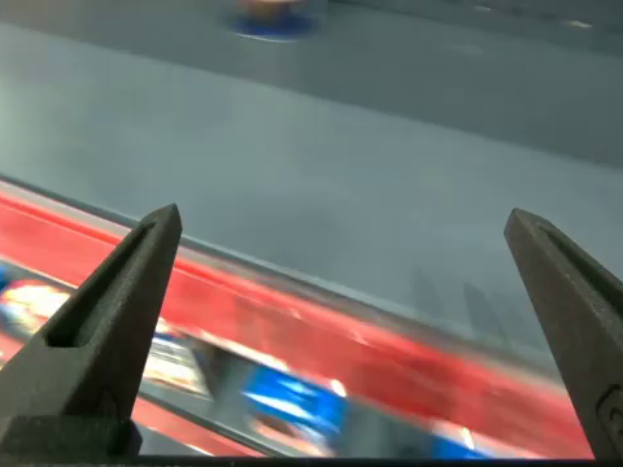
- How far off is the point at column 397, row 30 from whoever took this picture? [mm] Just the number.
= 358
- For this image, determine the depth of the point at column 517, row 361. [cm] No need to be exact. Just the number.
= 18
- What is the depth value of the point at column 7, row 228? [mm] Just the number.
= 238
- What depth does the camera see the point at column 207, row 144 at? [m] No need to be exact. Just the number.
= 0.26
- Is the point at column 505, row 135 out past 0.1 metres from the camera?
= yes
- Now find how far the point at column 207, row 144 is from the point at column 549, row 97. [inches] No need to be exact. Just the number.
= 10
